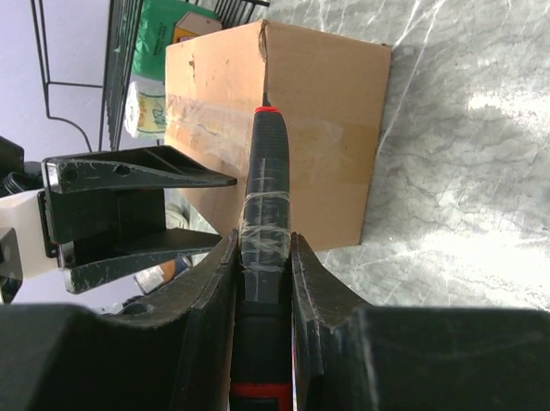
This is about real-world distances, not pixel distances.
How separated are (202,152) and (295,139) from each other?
0.396 ft

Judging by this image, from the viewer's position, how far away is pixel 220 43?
276 mm

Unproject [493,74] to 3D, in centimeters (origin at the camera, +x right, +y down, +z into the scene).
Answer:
(12.4, -7.4, 20.1)

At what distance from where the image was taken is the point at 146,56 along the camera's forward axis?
1.551 ft

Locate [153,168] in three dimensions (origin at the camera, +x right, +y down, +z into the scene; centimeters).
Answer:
(-8.8, -2.7, 26.4)

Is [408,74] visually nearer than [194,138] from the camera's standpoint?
Yes

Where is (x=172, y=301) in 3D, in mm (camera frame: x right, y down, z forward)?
(-24, 22, 86)

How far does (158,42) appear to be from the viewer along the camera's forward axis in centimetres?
46.6

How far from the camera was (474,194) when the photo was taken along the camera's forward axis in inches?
8.51

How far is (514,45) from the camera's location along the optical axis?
191mm

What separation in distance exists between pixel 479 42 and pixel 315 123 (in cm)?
10.7

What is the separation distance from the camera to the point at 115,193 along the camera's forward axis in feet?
0.94

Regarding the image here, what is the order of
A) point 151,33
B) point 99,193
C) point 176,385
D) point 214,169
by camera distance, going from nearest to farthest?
point 176,385 < point 99,193 < point 214,169 < point 151,33

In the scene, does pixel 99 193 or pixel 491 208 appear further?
pixel 99 193

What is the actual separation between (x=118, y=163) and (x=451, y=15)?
0.780ft

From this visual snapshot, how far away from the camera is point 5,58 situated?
0.72 meters

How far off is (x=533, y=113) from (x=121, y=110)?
0.55 m

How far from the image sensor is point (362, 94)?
25.8cm

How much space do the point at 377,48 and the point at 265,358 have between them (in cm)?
22.7

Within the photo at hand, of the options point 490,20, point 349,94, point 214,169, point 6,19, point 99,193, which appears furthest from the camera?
point 6,19

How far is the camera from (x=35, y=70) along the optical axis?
2.464ft

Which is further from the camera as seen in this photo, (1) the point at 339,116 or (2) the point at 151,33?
(2) the point at 151,33

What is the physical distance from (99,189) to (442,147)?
23.2cm
